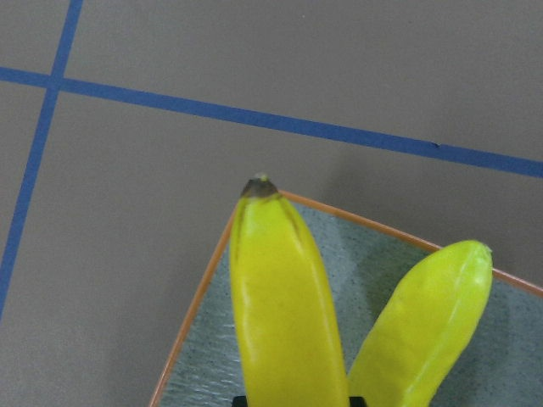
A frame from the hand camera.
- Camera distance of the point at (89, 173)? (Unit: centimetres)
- About 28.2 centimetres.
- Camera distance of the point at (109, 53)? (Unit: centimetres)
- About 28.7 centimetres.
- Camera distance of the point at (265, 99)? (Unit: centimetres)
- About 26.9 centimetres.
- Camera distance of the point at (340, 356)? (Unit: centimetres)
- About 13.5 centimetres.
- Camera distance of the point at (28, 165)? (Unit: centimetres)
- About 28.9 centimetres.
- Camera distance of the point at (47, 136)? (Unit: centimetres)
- About 28.8 centimetres.
